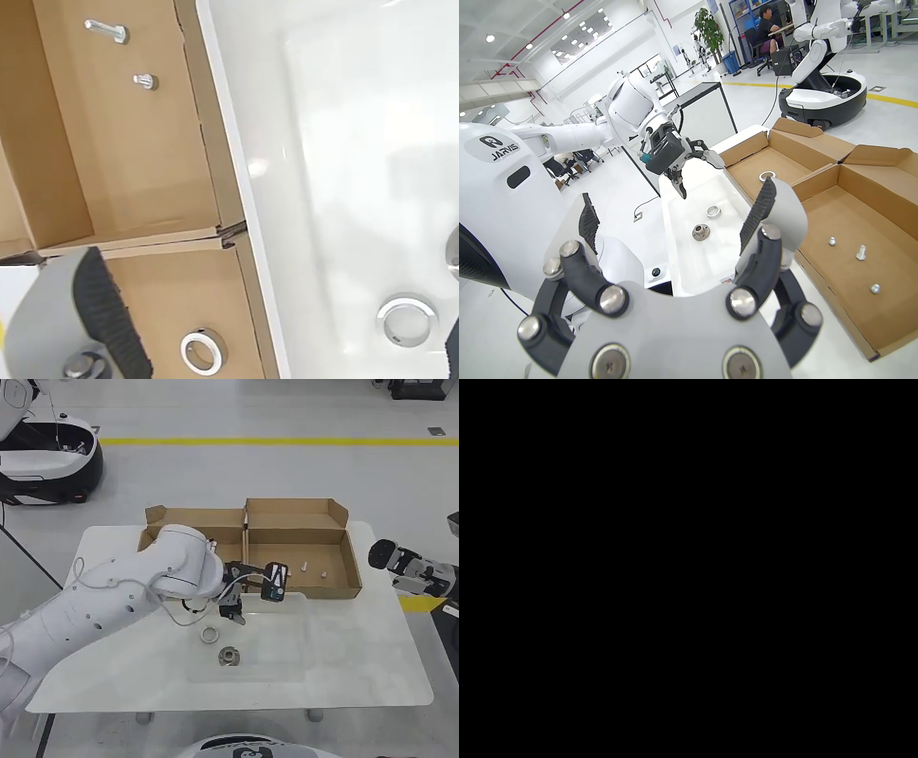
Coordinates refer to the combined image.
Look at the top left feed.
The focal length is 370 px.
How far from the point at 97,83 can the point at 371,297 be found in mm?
328

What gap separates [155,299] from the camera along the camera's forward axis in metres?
0.401

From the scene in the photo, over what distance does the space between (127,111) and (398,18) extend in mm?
250

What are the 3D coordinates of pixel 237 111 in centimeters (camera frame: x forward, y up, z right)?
(23.1, 4.5, 0.5)

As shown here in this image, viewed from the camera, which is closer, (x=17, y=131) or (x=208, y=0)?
(x=208, y=0)

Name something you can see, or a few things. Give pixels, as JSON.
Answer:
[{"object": "plain silver metal ring", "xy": [408, 319]}]

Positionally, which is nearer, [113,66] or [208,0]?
[208,0]

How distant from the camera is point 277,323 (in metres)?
0.227

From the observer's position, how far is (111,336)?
0.093m

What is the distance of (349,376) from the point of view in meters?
0.301

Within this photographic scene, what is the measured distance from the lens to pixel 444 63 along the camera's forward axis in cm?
25.0

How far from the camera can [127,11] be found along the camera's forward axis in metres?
0.372

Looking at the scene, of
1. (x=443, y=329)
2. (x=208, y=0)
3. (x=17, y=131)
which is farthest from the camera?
(x=17, y=131)

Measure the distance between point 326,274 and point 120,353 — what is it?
24.2 centimetres

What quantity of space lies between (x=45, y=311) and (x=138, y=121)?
311mm

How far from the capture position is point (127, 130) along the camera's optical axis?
0.391m

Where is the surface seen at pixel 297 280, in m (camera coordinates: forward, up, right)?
(0.314, -0.078, 0.059)

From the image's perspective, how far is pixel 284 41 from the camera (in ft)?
0.990
